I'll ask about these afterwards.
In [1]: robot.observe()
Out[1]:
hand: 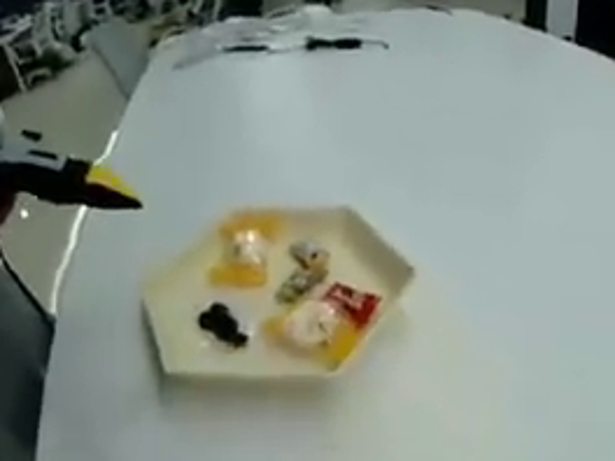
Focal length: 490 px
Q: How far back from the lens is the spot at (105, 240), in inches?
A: Its depth is about 20.7 inches.
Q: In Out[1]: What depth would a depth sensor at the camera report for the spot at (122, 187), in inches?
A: Maybe 13.9 inches.
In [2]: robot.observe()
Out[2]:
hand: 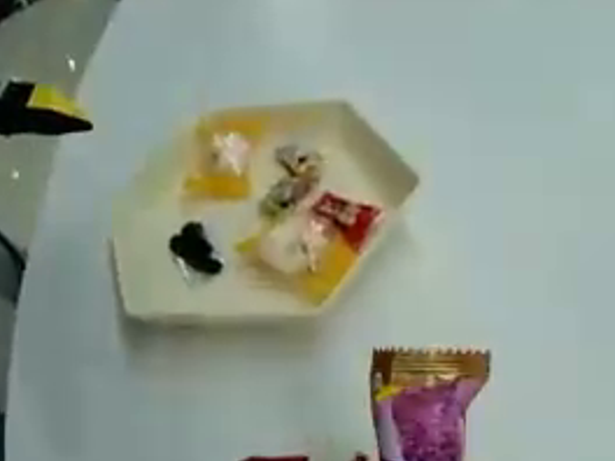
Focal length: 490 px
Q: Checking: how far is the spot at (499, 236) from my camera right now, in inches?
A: Its depth is about 12.1 inches.
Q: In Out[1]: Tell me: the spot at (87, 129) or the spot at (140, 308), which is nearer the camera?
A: The spot at (140, 308) is closer.
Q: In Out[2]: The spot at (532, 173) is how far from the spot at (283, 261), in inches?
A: My estimate is 7.8 inches.
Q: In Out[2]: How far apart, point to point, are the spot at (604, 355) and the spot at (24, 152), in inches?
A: I'd say 110.2 inches.
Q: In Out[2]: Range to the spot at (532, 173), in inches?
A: It's roughly 13.5 inches from the lens.
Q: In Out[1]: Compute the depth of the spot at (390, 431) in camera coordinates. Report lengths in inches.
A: The spot at (390, 431) sits about 11.4 inches away.
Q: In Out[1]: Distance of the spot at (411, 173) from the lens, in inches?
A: Close to 22.6 inches.
